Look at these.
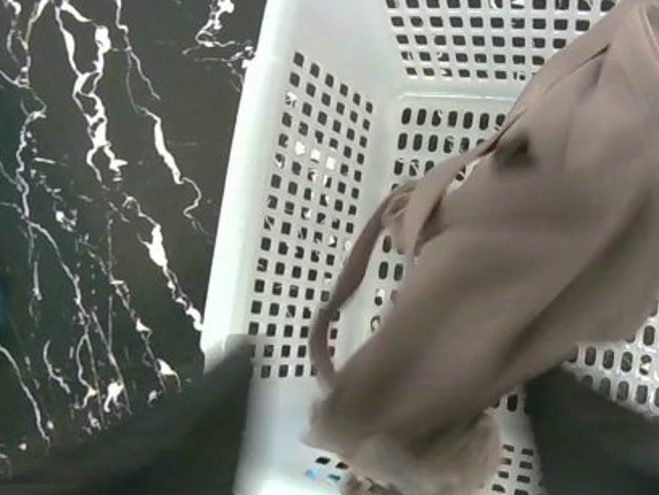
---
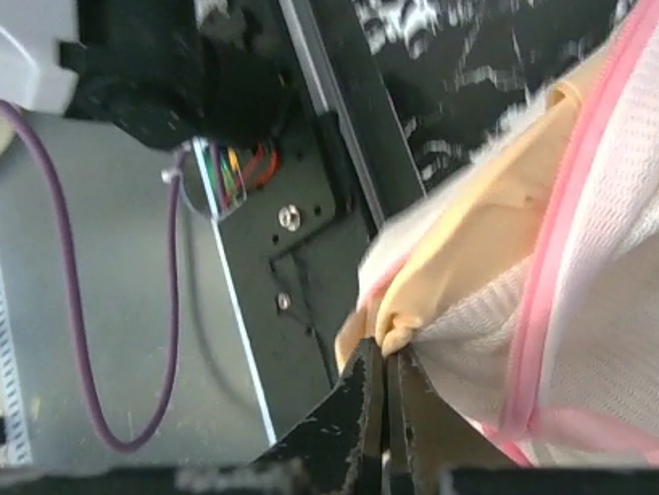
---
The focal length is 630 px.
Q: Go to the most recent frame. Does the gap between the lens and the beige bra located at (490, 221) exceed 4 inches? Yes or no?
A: Yes
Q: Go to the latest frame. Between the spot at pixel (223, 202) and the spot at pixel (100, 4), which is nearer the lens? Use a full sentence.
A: Comparing the spot at pixel (100, 4) and the spot at pixel (223, 202), the smaller distance from the camera belongs to the spot at pixel (100, 4).
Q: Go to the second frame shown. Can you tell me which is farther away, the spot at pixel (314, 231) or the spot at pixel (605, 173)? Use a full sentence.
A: As for the spot at pixel (314, 231) and the spot at pixel (605, 173), the farther away is the spot at pixel (314, 231).
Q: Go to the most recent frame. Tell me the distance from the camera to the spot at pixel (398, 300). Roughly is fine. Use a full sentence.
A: From the lens, the spot at pixel (398, 300) is about 5 inches away.
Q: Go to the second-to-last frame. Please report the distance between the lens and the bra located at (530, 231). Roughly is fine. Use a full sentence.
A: Judging by eye, the bra located at (530, 231) is 5 inches from the camera.
